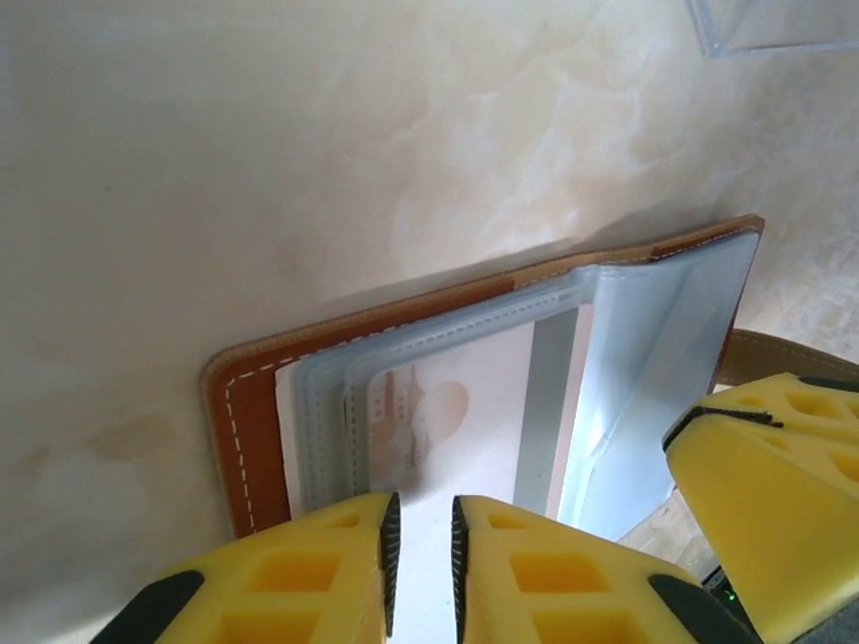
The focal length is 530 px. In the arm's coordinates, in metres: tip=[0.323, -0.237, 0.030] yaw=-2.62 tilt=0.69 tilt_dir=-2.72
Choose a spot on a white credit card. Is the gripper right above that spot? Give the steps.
White credit card: at (457, 403)
Going straight down, the gripper lands at: (397, 491)
Offset right in the image ~ 0.014 m
Offset up in the image ~ 0.015 m
Image right, in the arm's axes = (cos(yaw), sin(yaw)) = (cos(-2.62), sin(-2.62)) = (-0.867, -0.498)
Image up, in the arm's axes = (-sin(yaw), cos(yaw)) = (0.498, -0.867)
Move = offset right * image right + offset up * image up = 0.014 * (-0.867, -0.498) + 0.015 * (0.498, -0.867) = (-0.005, -0.020) m
Target = tip + move = (0.323, -0.237) + (-0.005, -0.020) = (0.318, -0.257) m
Length of the move = sqrt((-0.005)**2 + (-0.020)**2) = 0.021 m
Lined up (within 0.02 m)? 0.021 >= 0.02, so no
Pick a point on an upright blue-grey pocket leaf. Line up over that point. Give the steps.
Upright blue-grey pocket leaf: at (658, 362)
Going straight down, the gripper lands at: (397, 491)
Offset right in the image ~ 0.087 m
Offset up in the image ~ -0.004 m
Image right, in the arm's axes = (cos(yaw), sin(yaw)) = (cos(-2.62), sin(-2.62)) = (-0.867, -0.498)
Image up, in the arm's axes = (-sin(yaw), cos(yaw)) = (0.498, -0.867)
Move = offset right * image right + offset up * image up = 0.087 * (-0.867, -0.498) + (-0.004) * (0.498, -0.867) = (-0.077, -0.040) m
Target = tip + move = (0.323, -0.237) + (-0.077, -0.040) = (0.246, -0.277) m
Length of the move = sqrt((-0.077)**2 + (-0.040)**2) = 0.087 m
Lined up already (within 0.02 m)? 0.087 >= 0.02, so no
